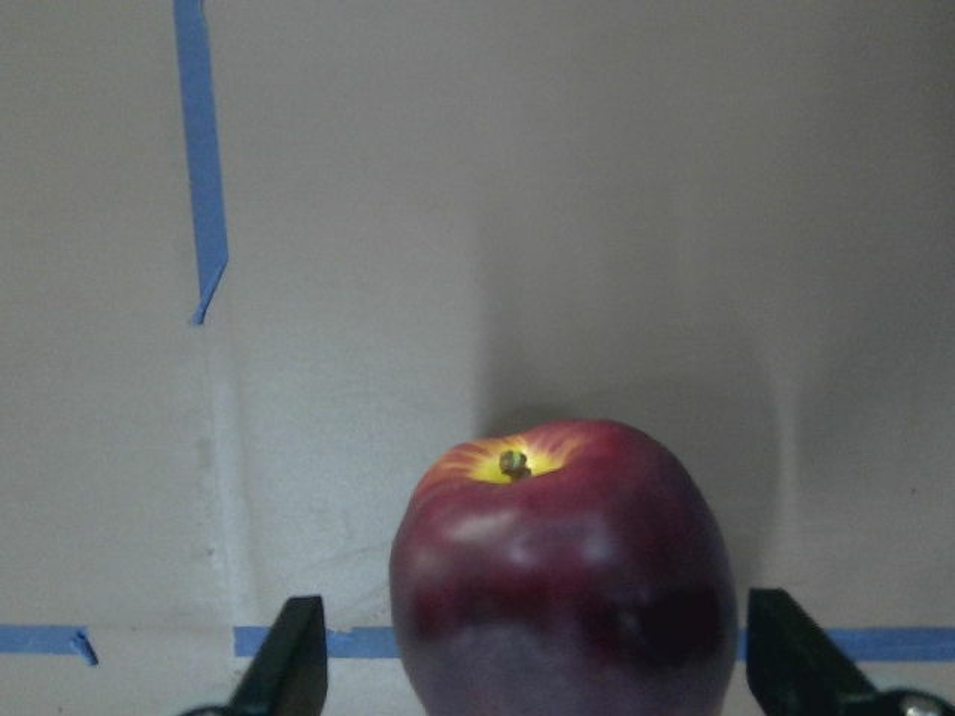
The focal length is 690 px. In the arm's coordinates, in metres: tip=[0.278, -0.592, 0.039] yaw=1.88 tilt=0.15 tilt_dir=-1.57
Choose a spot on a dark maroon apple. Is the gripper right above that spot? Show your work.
Dark maroon apple: at (561, 585)
Where the gripper would land: (533, 612)
Gap right in the image ≈ 0.008 m
Gap up in the image ≈ 0.011 m
Image right, in the arm's axes = (cos(yaw), sin(yaw)) = (cos(1.88), sin(1.88)) = (-0.304, 0.953)
Image up, in the arm's axes = (-sin(yaw), cos(yaw)) = (-0.953, -0.304)
Move = gap right × image right + gap up × image up = 0.008 × (-0.304, 0.953) + 0.011 × (-0.953, -0.304) = (-0.013, 0.004) m
New position = tip + move = (0.278, -0.592) + (-0.013, 0.004) = (0.265, -0.588) m
Length of the move = √((-0.013)² + 0.004²) = 0.014 m
Lined up (within 0.02 m)? 0.014 < 0.02, so yes
